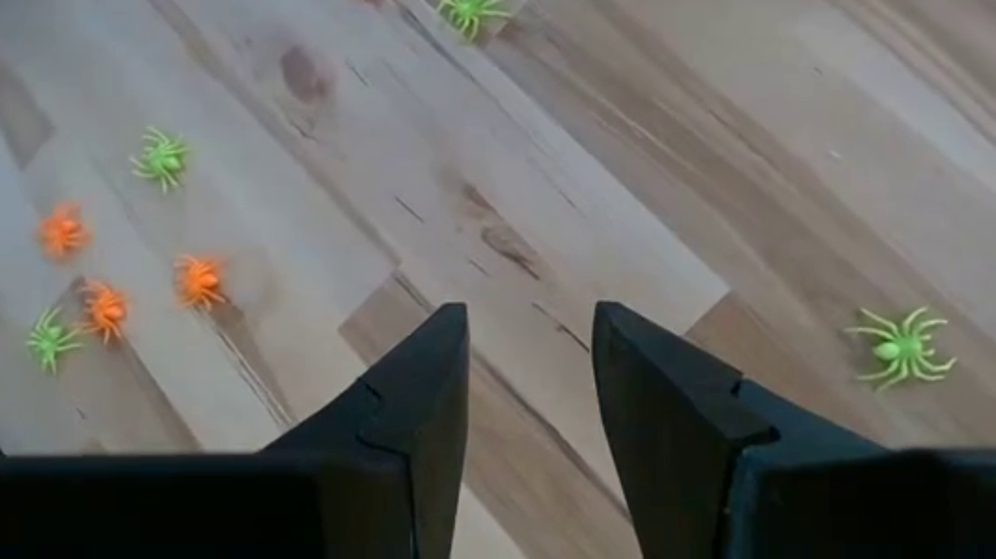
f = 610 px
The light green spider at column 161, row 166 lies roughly 263 millimetres from the fingertips.
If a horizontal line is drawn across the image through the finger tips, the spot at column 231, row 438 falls below it.
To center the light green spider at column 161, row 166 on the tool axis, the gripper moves 173 millimetres left and 23 millimetres down.
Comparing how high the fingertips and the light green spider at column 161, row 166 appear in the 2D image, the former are lower.
